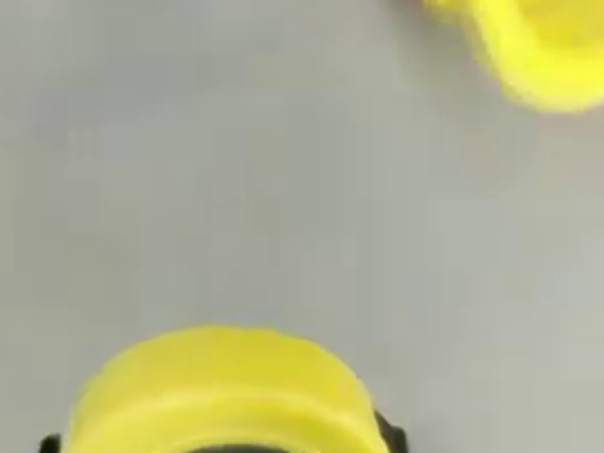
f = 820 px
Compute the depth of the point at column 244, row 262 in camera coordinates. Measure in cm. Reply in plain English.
Estimated at 45.3 centimetres.
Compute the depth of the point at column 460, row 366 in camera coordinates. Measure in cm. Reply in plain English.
Estimated at 47.5 centimetres.
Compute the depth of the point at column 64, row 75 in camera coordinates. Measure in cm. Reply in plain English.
Estimated at 42.5 centimetres.
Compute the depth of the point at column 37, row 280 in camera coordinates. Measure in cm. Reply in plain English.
Estimated at 44.4 centimetres.
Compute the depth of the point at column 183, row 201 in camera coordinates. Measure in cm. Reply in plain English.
Estimated at 44.3 centimetres.
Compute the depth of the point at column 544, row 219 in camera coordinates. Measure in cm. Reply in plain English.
Estimated at 46.2 centimetres.
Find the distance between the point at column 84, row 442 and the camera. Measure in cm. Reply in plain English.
It's about 11.1 centimetres away.
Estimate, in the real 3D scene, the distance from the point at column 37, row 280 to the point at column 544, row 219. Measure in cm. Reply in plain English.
Straight line: 29.3 centimetres.
